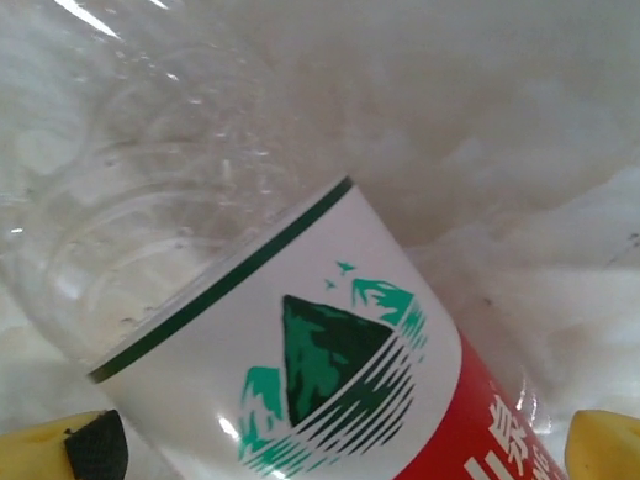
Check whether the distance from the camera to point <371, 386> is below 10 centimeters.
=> Yes.
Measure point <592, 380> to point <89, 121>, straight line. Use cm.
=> Just about 15.3 centimeters.
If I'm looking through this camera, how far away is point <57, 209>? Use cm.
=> Close to 13.9 centimeters.
